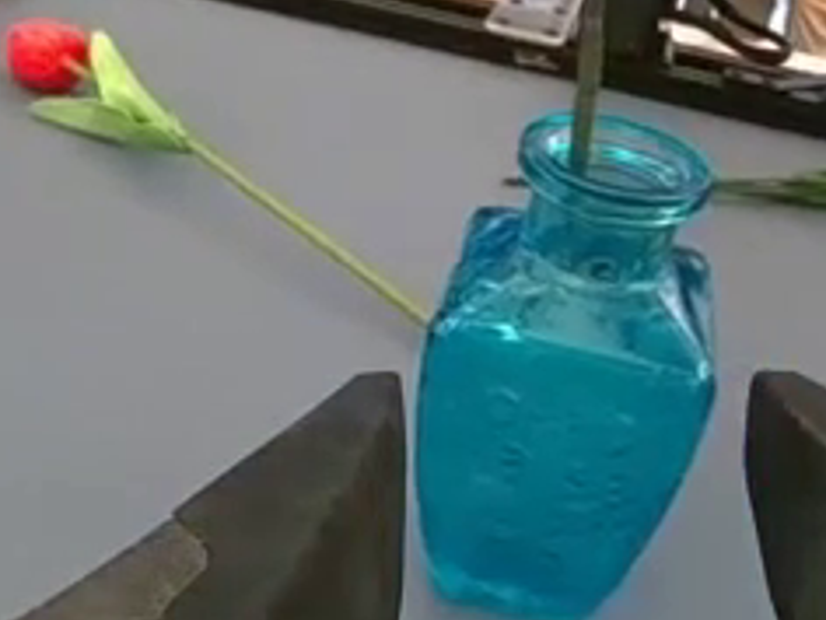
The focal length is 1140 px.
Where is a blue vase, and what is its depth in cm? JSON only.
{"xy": [568, 390], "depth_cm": 25.7}
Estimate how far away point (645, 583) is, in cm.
32.7
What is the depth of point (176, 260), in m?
0.43
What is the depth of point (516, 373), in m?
0.26
